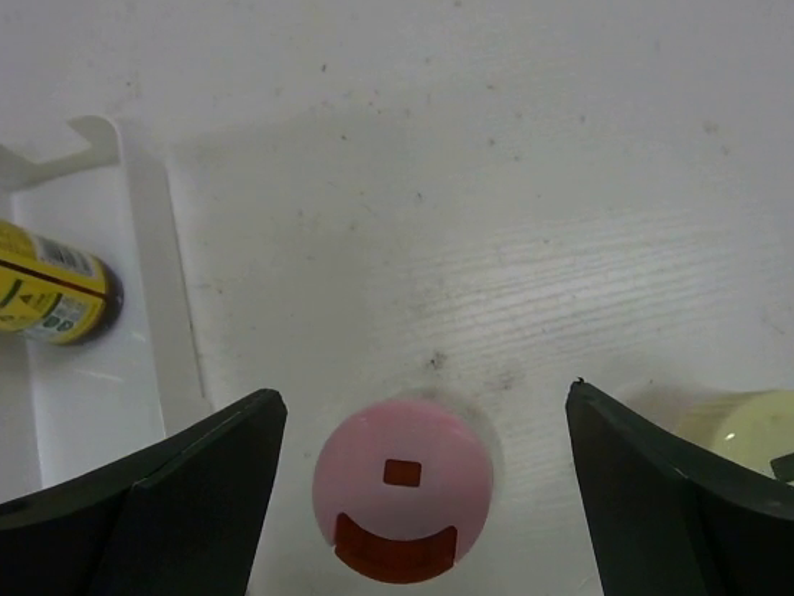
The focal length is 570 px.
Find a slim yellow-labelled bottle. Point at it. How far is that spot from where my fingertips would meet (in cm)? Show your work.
Where the fingertips would meet: pixel (423, 401), depth: about 14.9 cm
Slim yellow-labelled bottle: pixel (52, 292), depth: about 22.2 cm
Forward = object depth - fingertip depth = 22.2 - 14.9 = 7.3 cm
Right of the fingertips: about -15.0 cm
Down from the fingertips: about -3.3 cm
Total distance = sqrt(forward^2 + right^2 + down^2) = sqrt(7.3^2 + (-15.0)^2 + (-3.3)^2) = 17.0 cm
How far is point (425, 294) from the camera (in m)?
0.26
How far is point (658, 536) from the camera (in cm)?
8.6
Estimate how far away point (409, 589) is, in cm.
24.0
